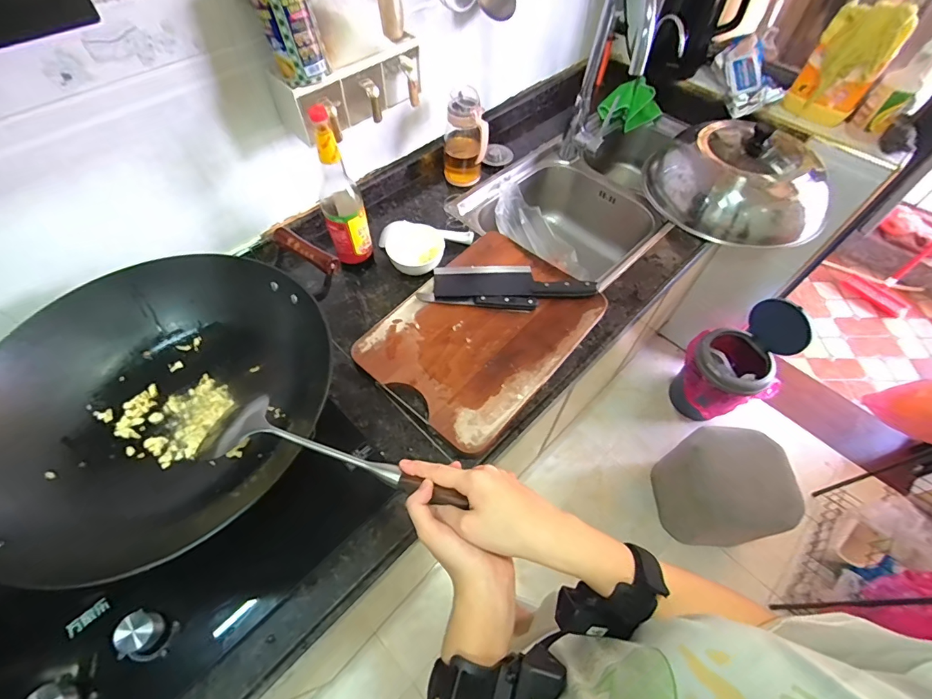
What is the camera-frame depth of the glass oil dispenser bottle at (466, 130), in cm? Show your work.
Edges: (470, 85), (462, 187)
Physical size across the view ≈ 22.2 cm
Size in pixels = √((470 - 462)² + (187 - 85)²) = 102 px
Focal length ≈ 430 px
Distance = focal length × physical size / size in pixels = 430 × 22.2 / 102 = 93.6 cm
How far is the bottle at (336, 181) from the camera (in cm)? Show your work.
Edges: (309, 108), (361, 263)
Physical size across the view ≈ 27.1 cm
Size in pixels = √((361 - 309)² + (263 - 108)²) = 163 px
Distance = focal length × physical size / size in pixels = 430 × 27.1 / 163 = 71.5 cm
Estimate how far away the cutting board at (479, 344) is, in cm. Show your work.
Edges: (565, 273), (429, 425)
Physical size across the view ≈ 35.6 cm
Size in pixels = √((565 - 429)² + (425 - 273)²) = 204 px
Distance = focal length × physical size / size in pixels = 430 × 35.6 / 204 = 75.0 cm
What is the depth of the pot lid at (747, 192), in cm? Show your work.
Edges: (642, 182), (827, 182)
Physical size across the view ≈ 43.1 cm
Size in pixels = 827 - 642 = 185 px
Distance = focal length × physical size / size in pixels = 430 × 43.1 / 185 = 100.2 cm
